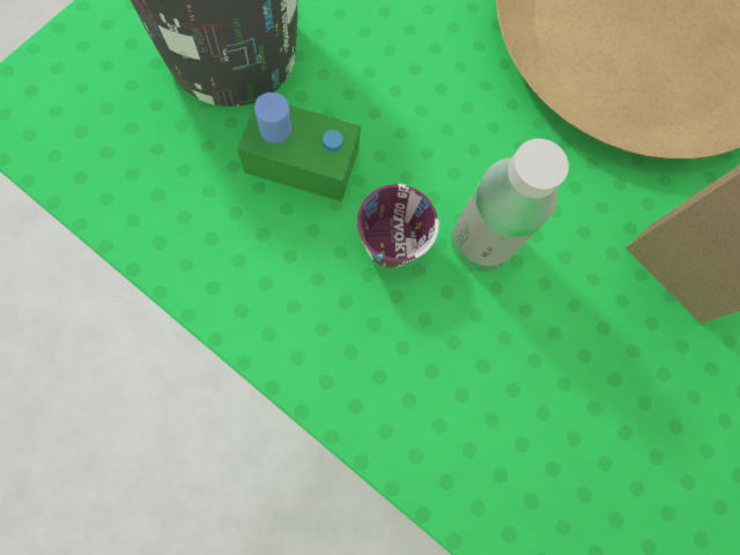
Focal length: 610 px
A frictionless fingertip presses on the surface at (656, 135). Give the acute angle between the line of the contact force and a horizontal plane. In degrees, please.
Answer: 63°.
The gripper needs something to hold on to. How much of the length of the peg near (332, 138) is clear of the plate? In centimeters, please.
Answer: 0.7 centimetres.
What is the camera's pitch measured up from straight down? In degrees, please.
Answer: 15°.
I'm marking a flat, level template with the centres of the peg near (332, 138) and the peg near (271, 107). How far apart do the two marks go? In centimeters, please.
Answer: 4.2 centimetres.
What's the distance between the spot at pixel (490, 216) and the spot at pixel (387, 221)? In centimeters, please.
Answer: 10.6 centimetres.
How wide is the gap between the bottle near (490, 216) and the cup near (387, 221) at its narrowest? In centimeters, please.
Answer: 1.8 centimetres.
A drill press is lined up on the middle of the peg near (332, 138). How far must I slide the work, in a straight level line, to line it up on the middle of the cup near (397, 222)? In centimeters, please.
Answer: 7.6 centimetres.
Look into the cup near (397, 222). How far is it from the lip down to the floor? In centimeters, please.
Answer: 4.0 centimetres.
